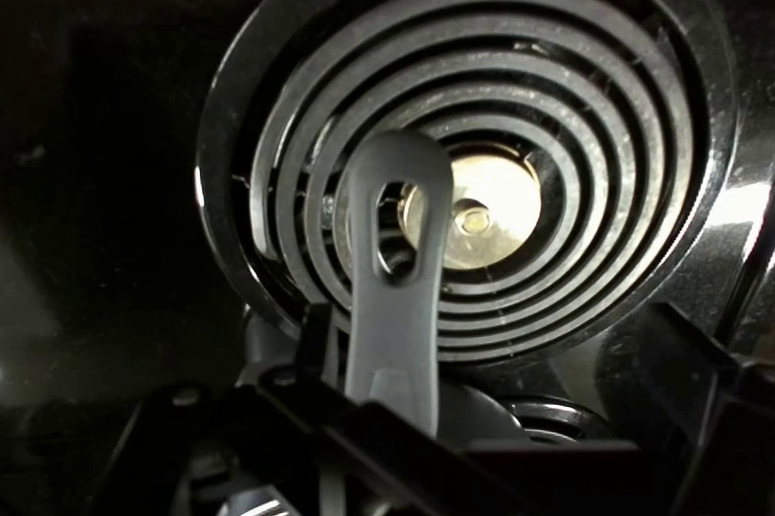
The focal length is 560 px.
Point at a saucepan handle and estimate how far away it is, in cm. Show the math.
Position in the image: (394, 322)
Opposite edges: (352, 281), (440, 284)
Apparent size = √((440 − 352)² + (284 − 281)²) = 88 px
True size ≈ 2.7 cm
Distance = focal length × true size ÷ apparent size = 560 × 2.7 ÷ 88 = 17.2 cm
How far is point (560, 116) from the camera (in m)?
0.221
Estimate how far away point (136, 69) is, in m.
0.208
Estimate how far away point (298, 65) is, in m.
0.204
